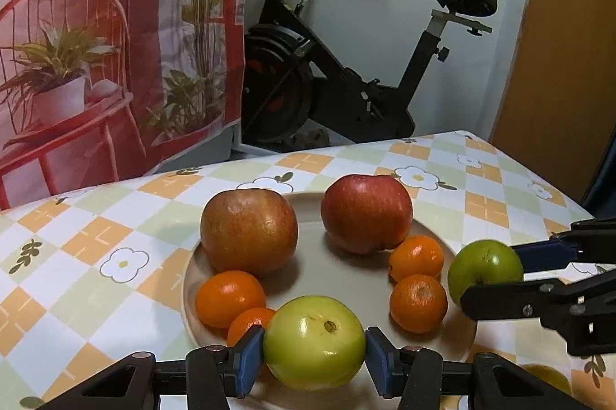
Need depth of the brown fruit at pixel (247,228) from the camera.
Looking through the camera, the brown fruit at pixel (247,228) is about 20.2 cm away.
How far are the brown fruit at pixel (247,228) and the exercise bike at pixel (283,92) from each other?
The distance from the brown fruit at pixel (247,228) to the exercise bike at pixel (283,92) is 114.4 cm.
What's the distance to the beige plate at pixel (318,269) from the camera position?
The camera is separated from the beige plate at pixel (318,269) by 25.0 cm.
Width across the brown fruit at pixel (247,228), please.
A gripper closing on the brown fruit at pixel (247,228) needs an opening of about 6.4 cm.
